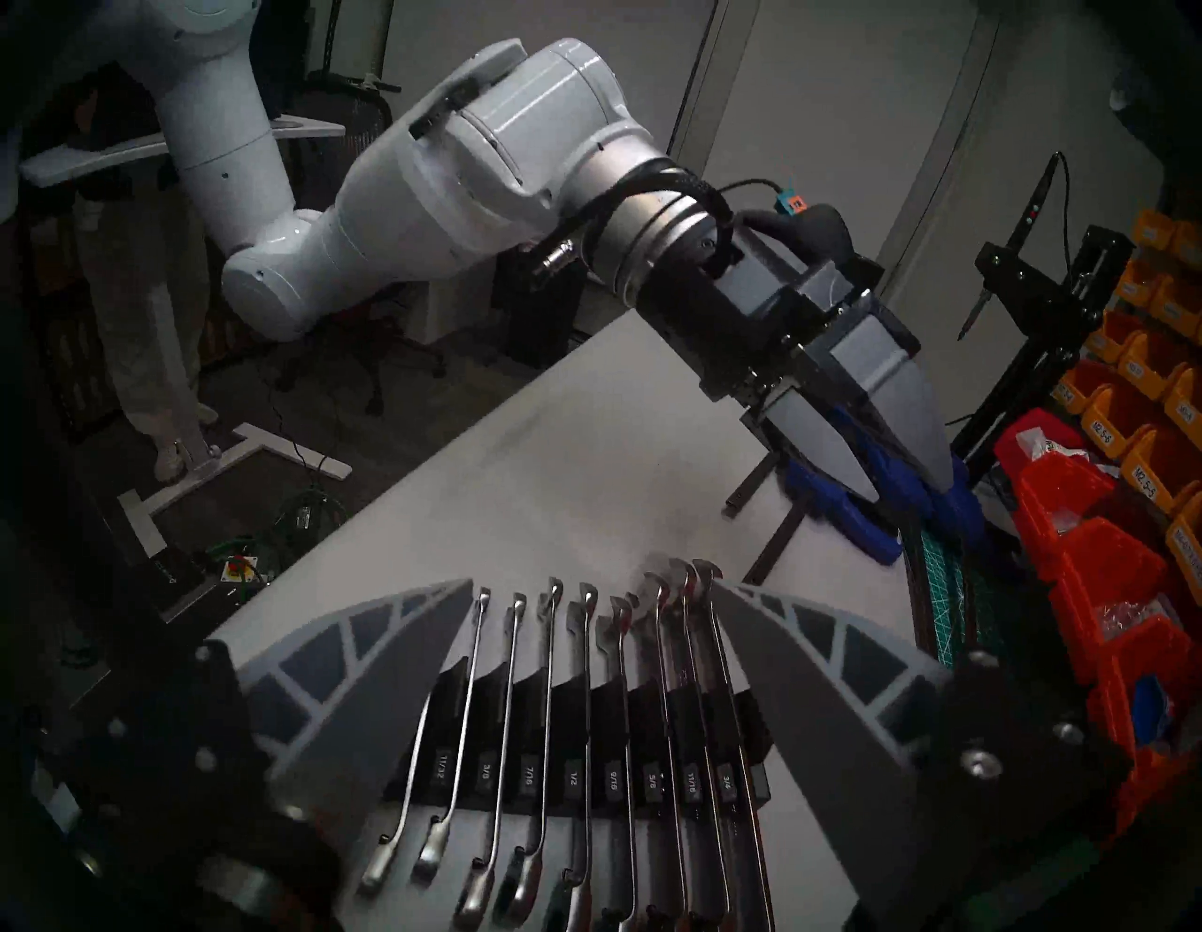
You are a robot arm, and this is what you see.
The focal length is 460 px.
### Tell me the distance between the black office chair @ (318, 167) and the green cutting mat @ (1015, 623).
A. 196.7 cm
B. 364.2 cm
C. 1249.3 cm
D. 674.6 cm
A.

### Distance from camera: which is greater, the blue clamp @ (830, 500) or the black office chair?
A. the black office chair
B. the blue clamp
A.

